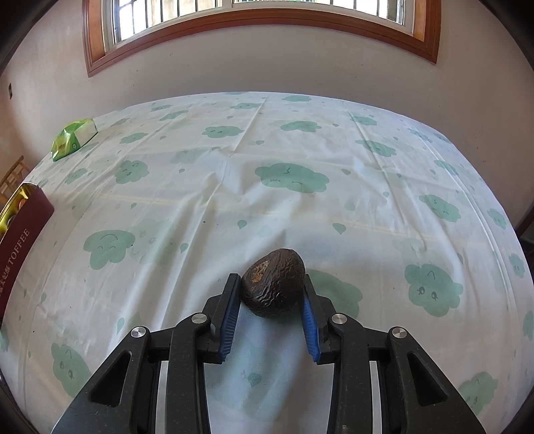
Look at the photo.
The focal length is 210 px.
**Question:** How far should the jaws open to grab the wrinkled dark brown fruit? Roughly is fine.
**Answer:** 38mm.

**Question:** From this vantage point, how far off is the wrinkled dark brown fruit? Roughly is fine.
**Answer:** 99mm.

